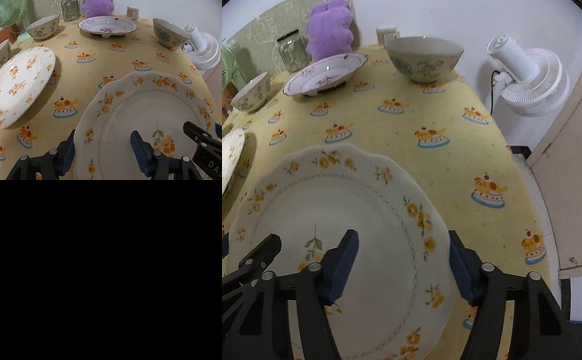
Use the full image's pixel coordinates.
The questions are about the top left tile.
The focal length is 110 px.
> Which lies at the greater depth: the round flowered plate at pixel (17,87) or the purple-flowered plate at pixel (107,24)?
The purple-flowered plate lies farther out.
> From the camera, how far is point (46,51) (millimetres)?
Estimated at 179 mm.
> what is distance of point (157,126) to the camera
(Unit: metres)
Roughly 0.130 m.
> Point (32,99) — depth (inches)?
Roughly 4.4 in from the viewpoint.
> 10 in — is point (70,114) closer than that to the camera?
yes
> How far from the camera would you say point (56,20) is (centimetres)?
The camera is 24.4 cm from point (56,20).
